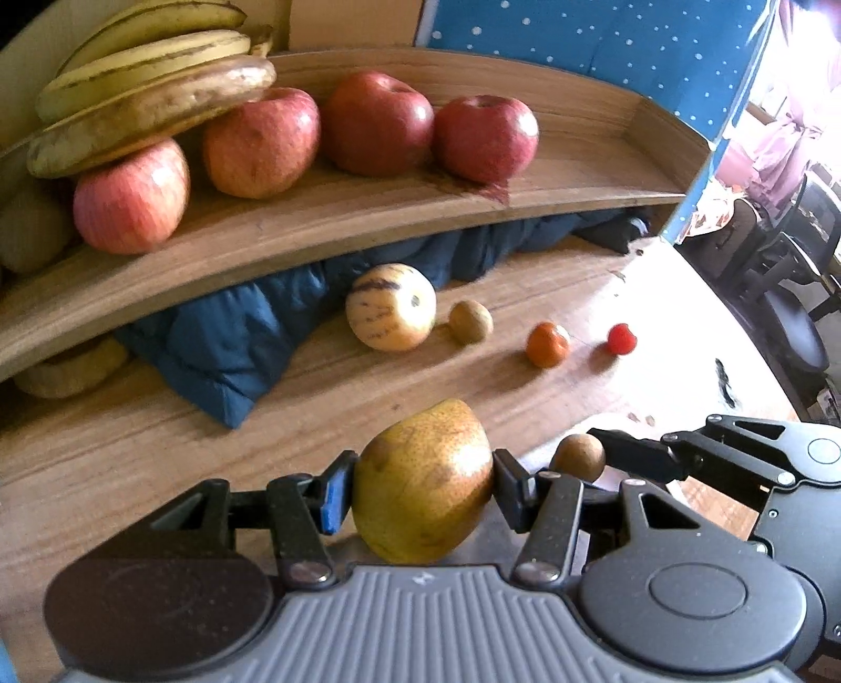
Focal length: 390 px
Input: need width of the yellow-brown pear-shaped fruit located at (424, 475)
Report lengths in cm. Number only.
Output: 5.0
Input: Give an estimate of the distance between the yellow-brown pear-shaped fruit located at (424, 475) and the red cherry tomato located at (620, 338). Report lengths in cm. Number only.
Output: 20.2
